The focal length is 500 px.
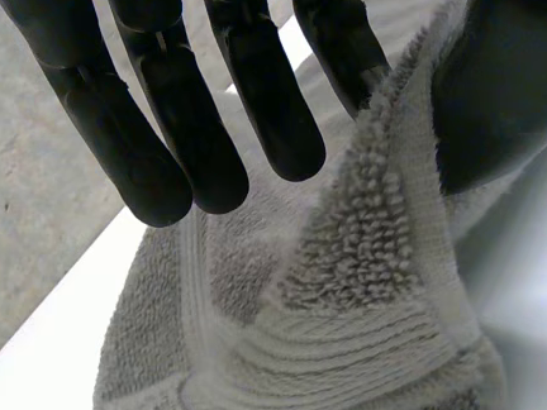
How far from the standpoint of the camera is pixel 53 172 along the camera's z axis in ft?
1.97

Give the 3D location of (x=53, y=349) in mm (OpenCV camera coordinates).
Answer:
(-191, 126, 437)

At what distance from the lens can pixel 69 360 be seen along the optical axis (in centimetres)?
39.6

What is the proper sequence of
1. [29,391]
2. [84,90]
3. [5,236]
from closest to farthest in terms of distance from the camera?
[84,90]
[29,391]
[5,236]

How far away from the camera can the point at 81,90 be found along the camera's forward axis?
0.13 metres

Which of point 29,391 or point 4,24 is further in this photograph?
point 4,24

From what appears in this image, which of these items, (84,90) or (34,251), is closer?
(84,90)

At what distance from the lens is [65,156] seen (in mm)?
606

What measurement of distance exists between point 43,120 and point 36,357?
0.28m

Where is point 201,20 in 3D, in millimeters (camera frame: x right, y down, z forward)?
(-98, -256, 701)

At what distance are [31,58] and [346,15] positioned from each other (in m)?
0.54

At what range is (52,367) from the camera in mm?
405

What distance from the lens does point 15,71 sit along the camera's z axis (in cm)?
57.9

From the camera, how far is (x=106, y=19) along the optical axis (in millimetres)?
630

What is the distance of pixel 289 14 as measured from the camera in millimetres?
777

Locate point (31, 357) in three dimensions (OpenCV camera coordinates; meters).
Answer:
(-0.224, 0.141, 0.465)

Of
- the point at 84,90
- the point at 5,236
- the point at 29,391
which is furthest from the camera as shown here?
the point at 5,236

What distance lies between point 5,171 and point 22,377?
24.5 cm

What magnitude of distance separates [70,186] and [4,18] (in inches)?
7.82

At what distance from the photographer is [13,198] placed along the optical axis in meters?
0.58

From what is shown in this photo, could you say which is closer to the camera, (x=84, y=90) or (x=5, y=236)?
(x=84, y=90)

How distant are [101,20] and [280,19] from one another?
27.0 cm

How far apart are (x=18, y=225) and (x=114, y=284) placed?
19.7cm
